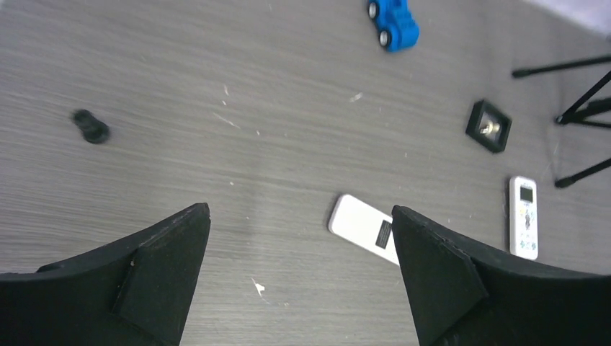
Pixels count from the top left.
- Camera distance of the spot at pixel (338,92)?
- About 17.6 inches.
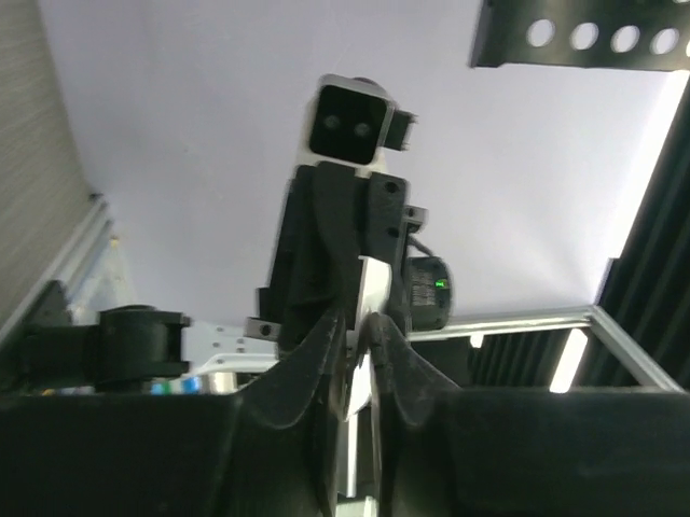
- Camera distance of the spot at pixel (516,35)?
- About 14.9 inches.
